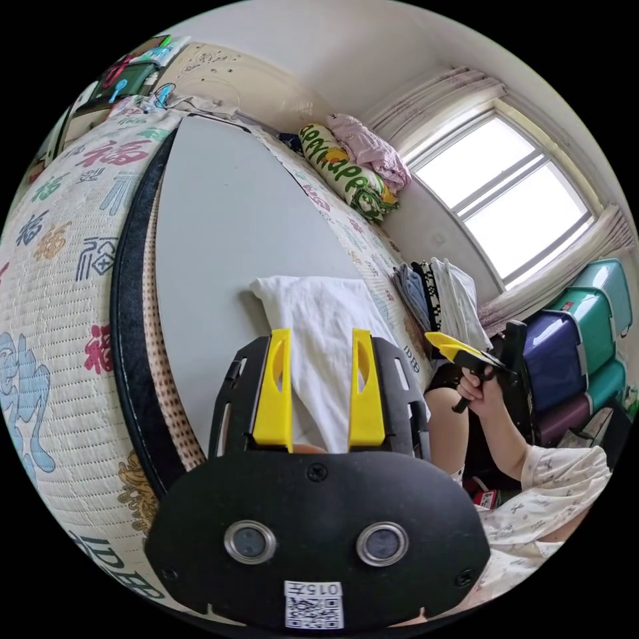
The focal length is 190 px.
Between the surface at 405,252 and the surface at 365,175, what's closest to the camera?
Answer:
the surface at 365,175
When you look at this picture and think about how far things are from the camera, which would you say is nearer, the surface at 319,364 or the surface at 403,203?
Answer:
the surface at 319,364
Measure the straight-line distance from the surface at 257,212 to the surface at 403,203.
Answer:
2.48 metres
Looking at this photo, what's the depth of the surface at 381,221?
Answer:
2.31 metres
